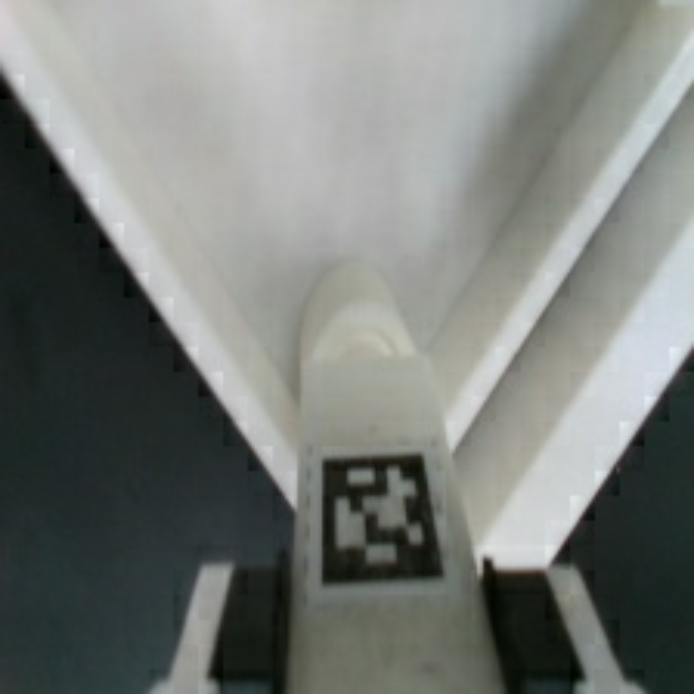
1. How much distance separates the camera from point [525, 432], in centimetres?
About 14.8 cm
2. Let me know the depth of point [283, 497]. Give it in centimetres.
About 16.6 cm
3. Estimate the distance from the camera to point [503, 193]. Give it in centimetres.
About 15.5 cm
4. i need the depth for point [577, 426]
Give it in centimetres.
About 14.4 cm
5. What depth would a depth sensor at the camera report for point [137, 35], in centimetres?
About 13.1 cm
6. Camera-to-point [413, 88] range, in centimetres?
About 14.5 cm
